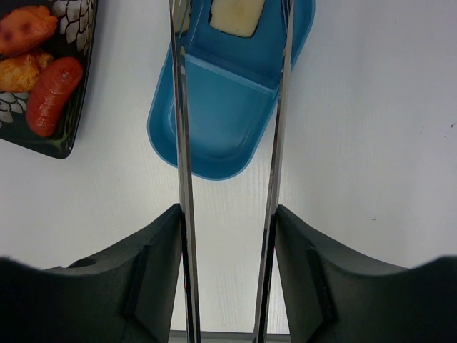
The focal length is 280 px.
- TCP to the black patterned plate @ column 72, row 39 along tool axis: 18.6 centimetres
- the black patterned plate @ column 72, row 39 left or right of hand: left
